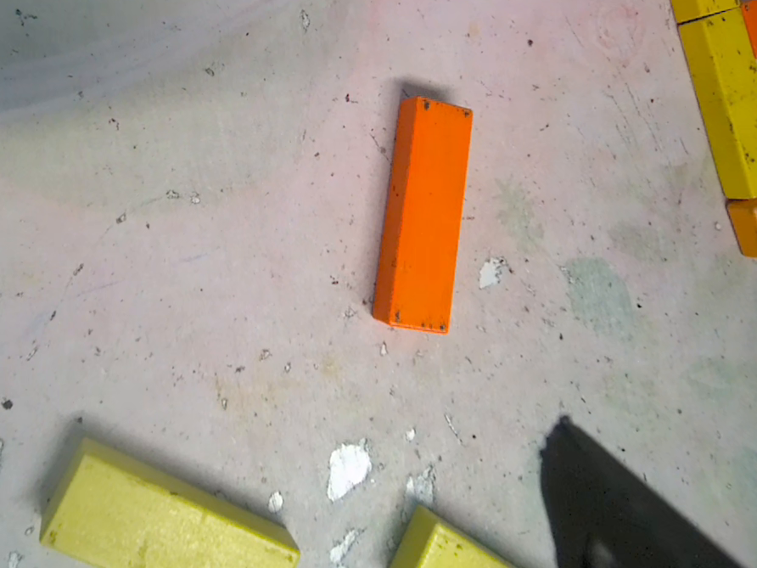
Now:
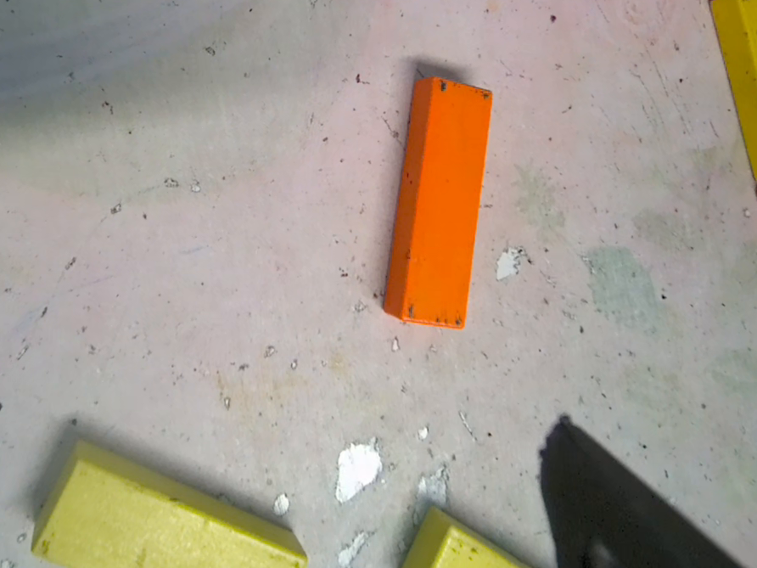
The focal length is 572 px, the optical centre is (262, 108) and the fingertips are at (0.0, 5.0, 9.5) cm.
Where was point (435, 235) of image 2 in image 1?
[420, 245]
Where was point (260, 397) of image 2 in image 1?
[255, 398]
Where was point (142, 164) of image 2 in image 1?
[145, 177]
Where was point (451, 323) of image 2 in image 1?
[436, 329]
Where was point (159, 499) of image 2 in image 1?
[160, 493]
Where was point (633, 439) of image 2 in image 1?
[612, 442]
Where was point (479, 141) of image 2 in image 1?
[461, 156]
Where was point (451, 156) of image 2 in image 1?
[435, 171]
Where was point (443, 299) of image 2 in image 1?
[428, 306]
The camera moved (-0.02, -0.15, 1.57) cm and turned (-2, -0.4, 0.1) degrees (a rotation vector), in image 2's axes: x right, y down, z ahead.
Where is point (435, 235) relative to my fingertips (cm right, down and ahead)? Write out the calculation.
In image 1: (420, 245)
Lens distortion: small
Without the rotation = (420, 245) rotated by (2, 0.4, -0.1) degrees = (423, 224)
Shift in x = 423 - 435 = -12 px
Pixels from centre = 423 - 262 = 161 px
Depth = (focal length * move right - pixels from centre * move ahead) / shift = (572 * (-0.02) - 161 * 1.57) / (-12) = (-11.44 - 252.77) / (-12) = -264.21 / (-12) = 22.0 cm
Right of the camera: about 6.7 cm
Down from the camera: about 4.6 cm
From the fingertips = (right, down, depth) - fingertips = (6.7, 4.6, 22.0) - (0.0, 5.0, 9.5) = (6.7, -0.4, 12.5) cm
Is that point where the fingertips would close? no
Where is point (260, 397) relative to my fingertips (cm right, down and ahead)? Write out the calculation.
In image 1: (255, 398)
Lens distortion: small
Without the rotation = (255, 398) rotated by (2, 0.4, -0.1) degrees = (260, 373)
Shift in y = 373 - 397 = -24 px
Pixels from centre = 373 - 108 = 265 px
Depth = (focal length * move down - pixels from centre * move ahead) / shift = (572 * (-0.15) - 265 * 1.57) / (-24) = (-85.8 - 416.05) / (-24) = -501.85 / (-24) = 20.9 cm
Right of the camera: about -0.1 cm
Down from the camera: about 9.9 cm
From the fingertips = (right, down, depth) - fingertips = (-0.1, 9.9, 20.9) - (0.0, 5.0, 9.5) = (-0.1, 4.9, 11.4) cm
Is that point where the fingertips would close? no
